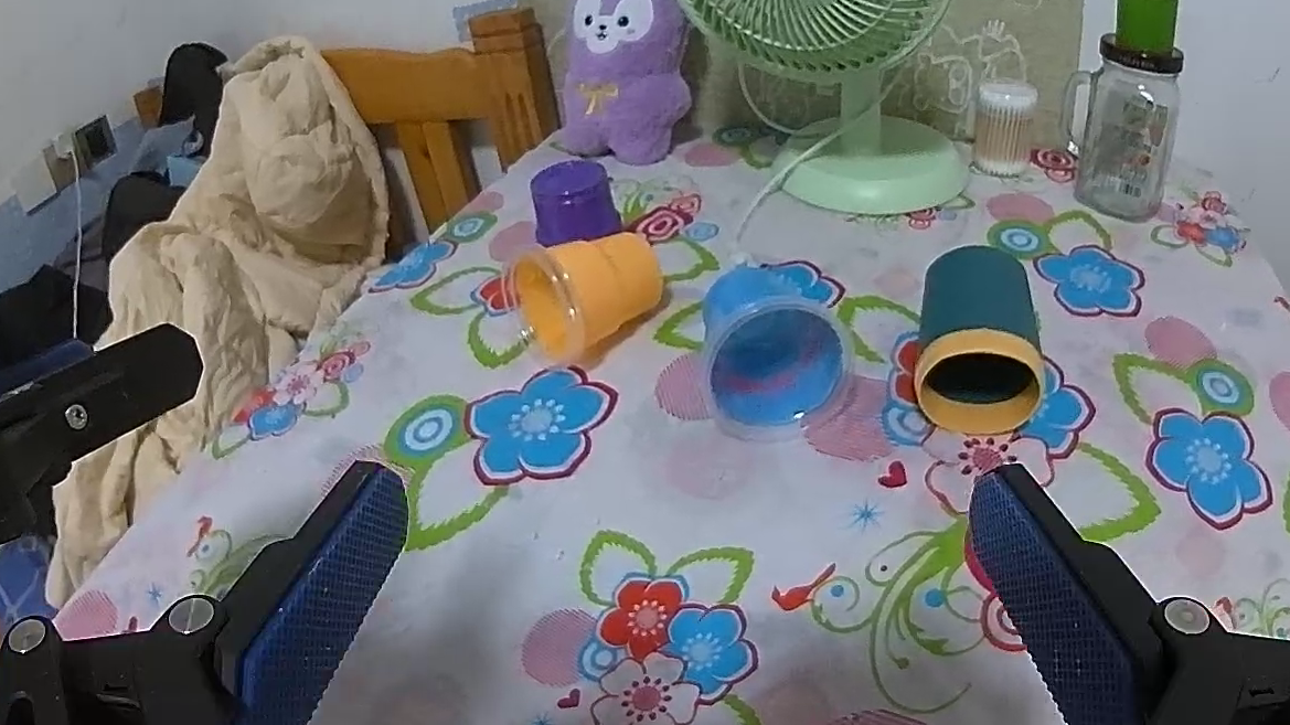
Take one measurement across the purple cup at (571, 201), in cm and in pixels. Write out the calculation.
True size ≈ 5.4 cm
Opposite edges: (533, 208), (611, 194)
Size in the image = √((611 - 533)² + (208 - 194)²) = 79 px
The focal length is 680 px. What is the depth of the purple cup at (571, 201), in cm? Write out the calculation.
Depth = focal length · true size / size in the image = 680 · 5.4 / 79 = 46.5 cm
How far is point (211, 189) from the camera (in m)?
0.69
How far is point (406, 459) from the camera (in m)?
0.35
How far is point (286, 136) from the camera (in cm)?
69.6
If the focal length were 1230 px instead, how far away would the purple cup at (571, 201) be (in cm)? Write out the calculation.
Depth = focal length · true size / size in the image = 1230 · 5.4 / 79 = 84.1 cm
